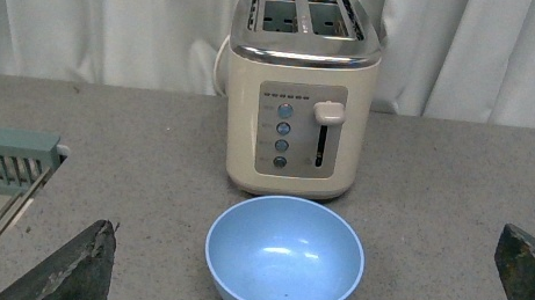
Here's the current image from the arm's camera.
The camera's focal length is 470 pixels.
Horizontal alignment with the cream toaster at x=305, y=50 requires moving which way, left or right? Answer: right
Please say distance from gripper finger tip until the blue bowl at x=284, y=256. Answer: 0.360 m
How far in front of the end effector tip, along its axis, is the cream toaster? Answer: 0.346 m
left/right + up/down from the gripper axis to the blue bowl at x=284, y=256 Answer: 0.017 m to the right / 0.247 m down
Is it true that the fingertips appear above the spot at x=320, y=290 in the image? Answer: yes
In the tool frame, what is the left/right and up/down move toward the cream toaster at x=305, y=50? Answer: 0.036 m to the right / 0.067 m down
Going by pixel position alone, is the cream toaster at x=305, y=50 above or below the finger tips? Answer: above
